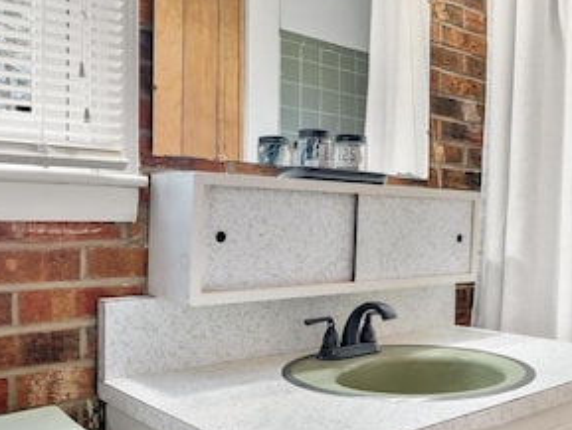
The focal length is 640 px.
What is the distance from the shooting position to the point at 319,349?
4.87 feet

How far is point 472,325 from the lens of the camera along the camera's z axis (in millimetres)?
1963

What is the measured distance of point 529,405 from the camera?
1.06 m

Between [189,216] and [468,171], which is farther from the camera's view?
[468,171]

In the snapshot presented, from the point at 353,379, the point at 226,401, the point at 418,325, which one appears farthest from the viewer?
the point at 418,325

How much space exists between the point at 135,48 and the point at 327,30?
50cm

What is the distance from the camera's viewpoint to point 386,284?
1484mm

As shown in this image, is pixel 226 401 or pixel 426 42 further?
pixel 426 42

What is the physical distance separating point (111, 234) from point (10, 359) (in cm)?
28

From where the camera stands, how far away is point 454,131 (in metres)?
1.98

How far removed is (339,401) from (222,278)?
32 centimetres

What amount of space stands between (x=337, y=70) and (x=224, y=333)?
710mm

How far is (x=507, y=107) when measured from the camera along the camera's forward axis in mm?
1913

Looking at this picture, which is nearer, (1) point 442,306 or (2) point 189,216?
(2) point 189,216

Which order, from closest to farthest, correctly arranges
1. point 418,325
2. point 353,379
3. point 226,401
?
point 226,401 → point 353,379 → point 418,325

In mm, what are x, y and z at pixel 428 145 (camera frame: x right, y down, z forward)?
(434, -208, 1891)

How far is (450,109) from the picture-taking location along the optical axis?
1959 millimetres

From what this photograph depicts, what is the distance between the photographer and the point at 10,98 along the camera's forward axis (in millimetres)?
1228

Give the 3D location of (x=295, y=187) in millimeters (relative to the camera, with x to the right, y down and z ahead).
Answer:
(27, -55, 1308)

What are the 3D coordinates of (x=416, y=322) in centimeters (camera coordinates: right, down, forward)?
(36, 29, 172)

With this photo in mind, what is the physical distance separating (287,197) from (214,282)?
9.0 inches

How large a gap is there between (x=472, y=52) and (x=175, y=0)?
105cm

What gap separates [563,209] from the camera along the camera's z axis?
5.54 feet
